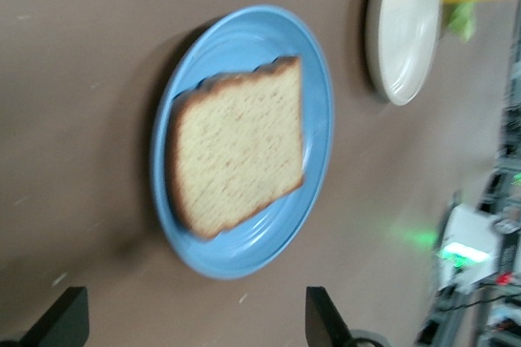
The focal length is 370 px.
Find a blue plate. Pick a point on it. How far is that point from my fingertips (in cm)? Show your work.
Where the fingertips would meet: at (198, 294), depth ≈ 16.4 cm
Blue plate: at (253, 35), depth ≈ 27.0 cm
Ahead = object depth − fingertip depth = 27.0 − 16.4 = 10.6 cm
Right of the fingertips ≈ 3.4 cm
Down from the fingertips ≈ -14.9 cm
Total distance = √(ahead² + right² + down²) = √(10.6² + 3.4² + (-14.9)²) = 18.6 cm
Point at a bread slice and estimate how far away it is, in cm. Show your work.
Pixel: (234, 153)
Edges: (232, 73), (235, 225)
Size in the image = √((235 − 232)² + (225 − 73)²) = 152 px
Real size ≈ 11.2 cm
Depth = focal length × real size ÷ size in the image = 370 × 11.2 ÷ 152 = 27.3 cm
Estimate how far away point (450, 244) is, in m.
0.89
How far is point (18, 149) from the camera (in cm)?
18.1
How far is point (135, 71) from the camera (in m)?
0.22
